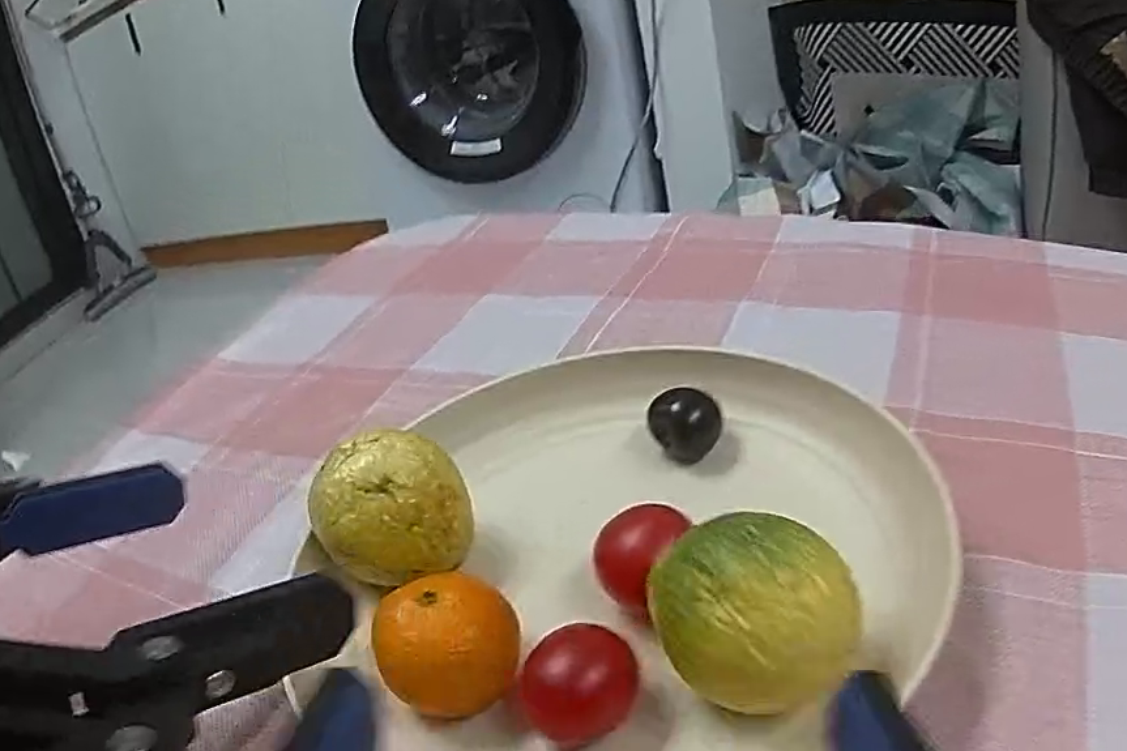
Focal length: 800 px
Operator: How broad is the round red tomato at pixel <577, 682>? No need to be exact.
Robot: 3 centimeters
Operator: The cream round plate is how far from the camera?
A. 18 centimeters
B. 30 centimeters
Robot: B. 30 centimeters
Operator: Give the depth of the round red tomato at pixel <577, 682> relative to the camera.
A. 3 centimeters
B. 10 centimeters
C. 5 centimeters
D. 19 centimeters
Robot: D. 19 centimeters
